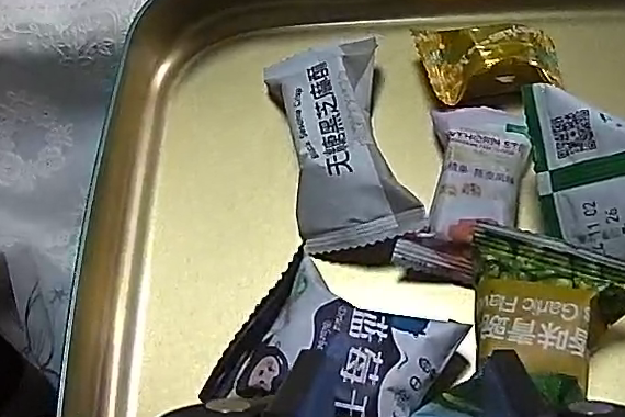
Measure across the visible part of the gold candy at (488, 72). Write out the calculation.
Actual span: about 2.7 cm
Endpoints: (483, 26), (492, 103)
Span in pixels = sqrt((492 - 483)^2 + (103 - 26)^2) = 78 px
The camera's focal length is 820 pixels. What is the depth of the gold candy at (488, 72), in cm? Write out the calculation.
Depth = focal length * actual span / span in pixels = 820 * 2.7 / 78 = 28.4 cm
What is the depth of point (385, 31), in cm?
29.8
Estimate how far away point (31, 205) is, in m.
0.327
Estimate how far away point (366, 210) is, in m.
0.238
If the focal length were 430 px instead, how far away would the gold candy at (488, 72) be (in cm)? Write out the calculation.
Depth = focal length * actual span / span in pixels = 430 * 2.7 / 78 = 14.9 cm
